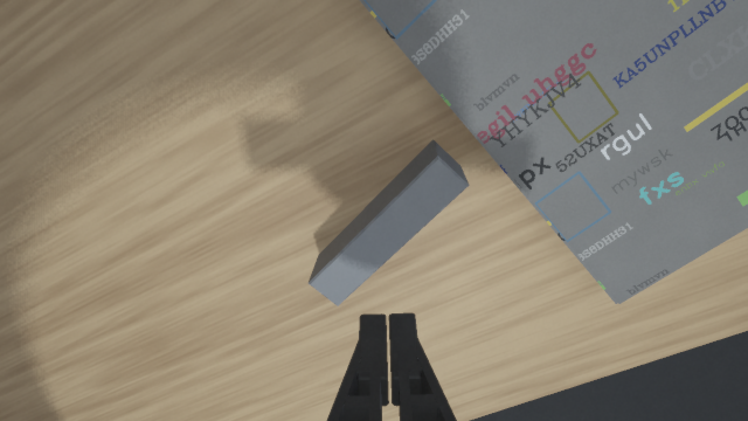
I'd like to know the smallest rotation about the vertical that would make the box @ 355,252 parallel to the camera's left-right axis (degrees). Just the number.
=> 48
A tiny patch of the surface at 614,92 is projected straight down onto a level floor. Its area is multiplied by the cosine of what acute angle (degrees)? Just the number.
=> 0
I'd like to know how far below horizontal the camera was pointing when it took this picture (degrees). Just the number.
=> 67
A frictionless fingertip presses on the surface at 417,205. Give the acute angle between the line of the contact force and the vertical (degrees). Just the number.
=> 0
